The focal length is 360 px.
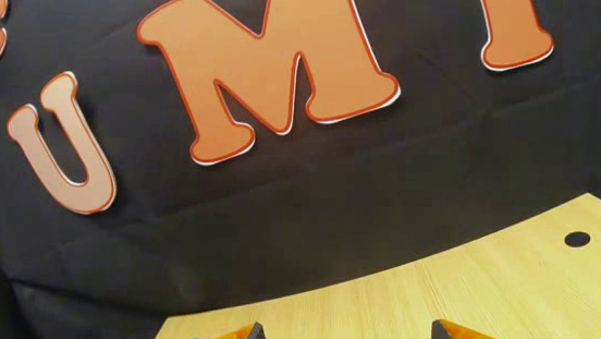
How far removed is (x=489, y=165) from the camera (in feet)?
1.863

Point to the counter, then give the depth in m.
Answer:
(511, 294), 0.467 m

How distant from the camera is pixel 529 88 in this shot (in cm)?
50.0

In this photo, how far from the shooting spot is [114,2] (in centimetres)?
45.8

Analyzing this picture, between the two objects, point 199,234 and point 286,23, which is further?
point 199,234

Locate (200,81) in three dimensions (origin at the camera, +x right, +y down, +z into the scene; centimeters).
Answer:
(-15.6, -15.3, 51.3)

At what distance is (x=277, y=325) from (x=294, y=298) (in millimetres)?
89

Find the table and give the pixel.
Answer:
[564, 294]

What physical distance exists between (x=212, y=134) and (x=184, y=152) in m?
0.065

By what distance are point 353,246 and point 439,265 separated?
178 millimetres

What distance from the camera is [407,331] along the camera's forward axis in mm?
497

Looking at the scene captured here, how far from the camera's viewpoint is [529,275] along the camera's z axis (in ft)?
1.592

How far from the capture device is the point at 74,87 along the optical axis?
51.5 centimetres

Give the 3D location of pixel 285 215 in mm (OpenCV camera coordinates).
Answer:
(-27, 92, 625)

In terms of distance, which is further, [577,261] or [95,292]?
[95,292]

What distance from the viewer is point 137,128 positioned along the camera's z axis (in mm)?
553

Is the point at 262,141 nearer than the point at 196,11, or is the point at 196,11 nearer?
the point at 196,11

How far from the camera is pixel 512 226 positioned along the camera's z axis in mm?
632

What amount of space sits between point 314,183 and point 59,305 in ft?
2.521
